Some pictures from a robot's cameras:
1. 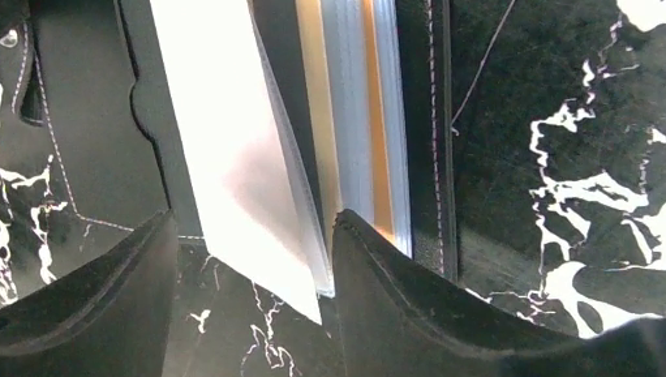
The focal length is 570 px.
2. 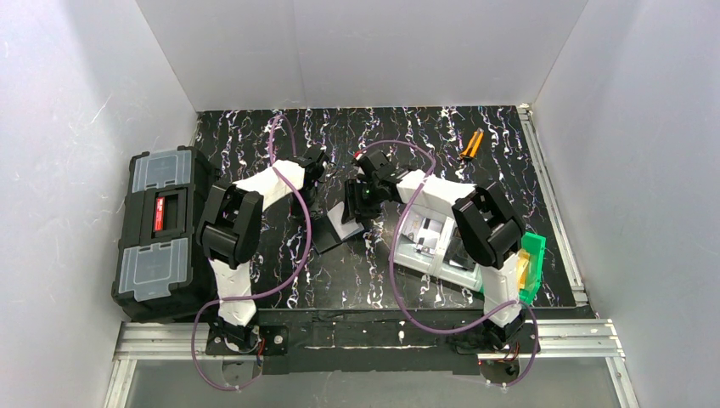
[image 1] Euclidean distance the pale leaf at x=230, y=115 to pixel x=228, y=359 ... 0.124 m
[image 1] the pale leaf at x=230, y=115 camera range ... 0.164 m
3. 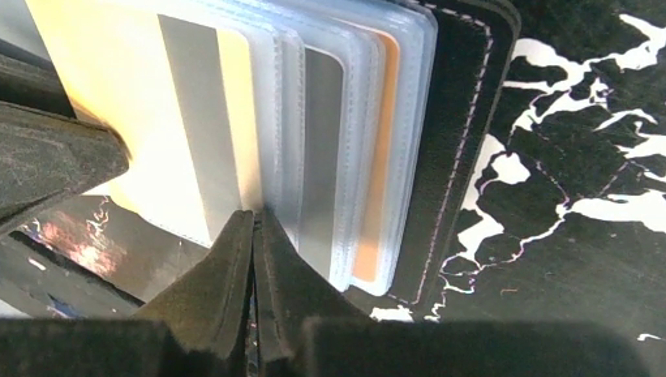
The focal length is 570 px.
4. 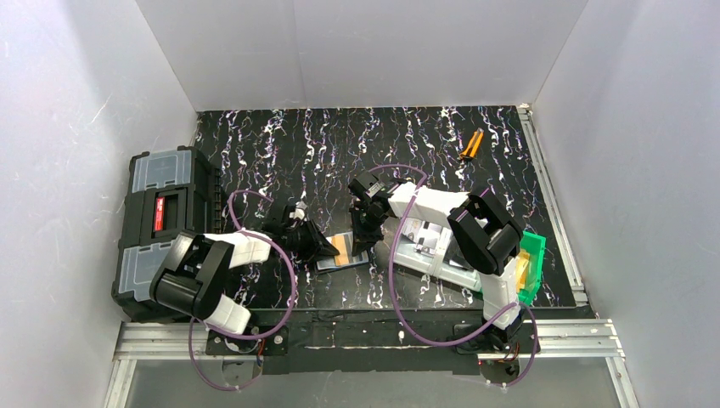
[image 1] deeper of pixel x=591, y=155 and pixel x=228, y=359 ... pixel x=228, y=359
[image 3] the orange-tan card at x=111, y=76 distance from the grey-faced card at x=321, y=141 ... 0.051 m
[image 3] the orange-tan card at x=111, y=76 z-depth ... 0.122 m
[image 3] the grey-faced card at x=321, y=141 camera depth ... 0.114 m
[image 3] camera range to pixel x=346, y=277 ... 0.156 m
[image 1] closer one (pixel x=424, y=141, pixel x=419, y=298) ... pixel x=419, y=298
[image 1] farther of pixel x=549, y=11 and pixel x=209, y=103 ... pixel x=209, y=103
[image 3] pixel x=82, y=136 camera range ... 0.132 m
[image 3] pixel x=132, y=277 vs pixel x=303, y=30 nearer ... pixel x=303, y=30
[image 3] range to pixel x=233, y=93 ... 0.111 m
